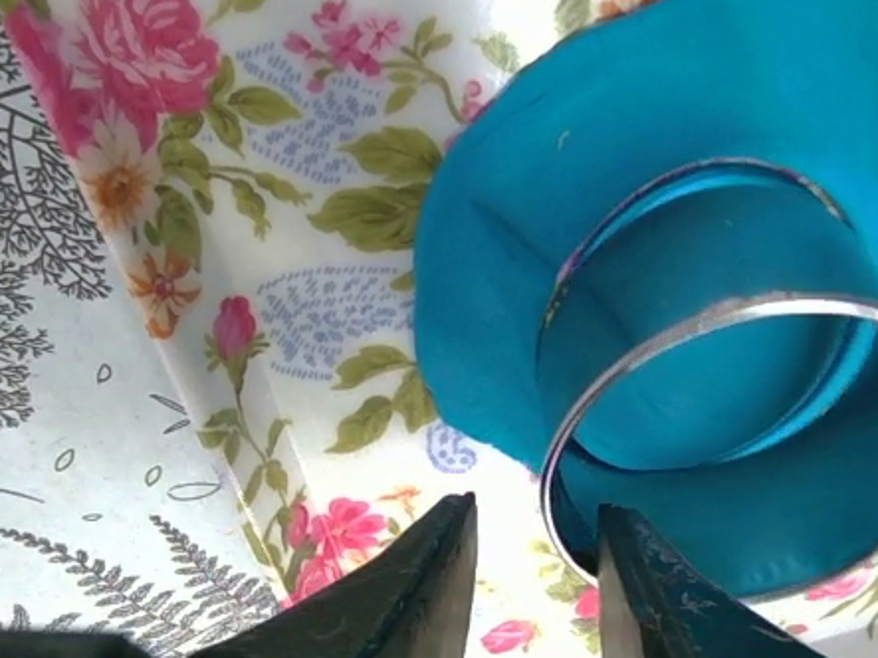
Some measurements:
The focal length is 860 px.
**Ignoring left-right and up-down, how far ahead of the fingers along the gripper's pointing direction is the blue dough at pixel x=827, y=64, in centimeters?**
About 5 centimeters.

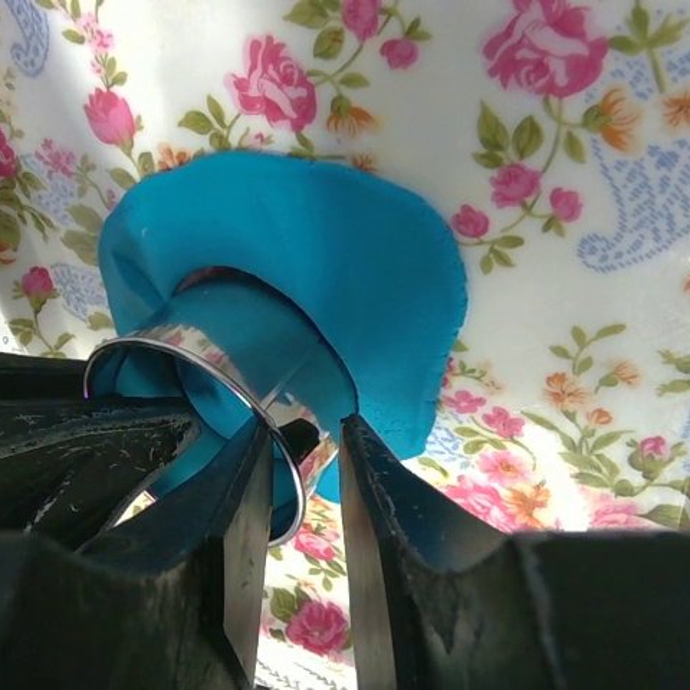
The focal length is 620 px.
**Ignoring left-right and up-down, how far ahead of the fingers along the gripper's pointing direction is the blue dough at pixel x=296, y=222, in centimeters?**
About 3 centimeters.

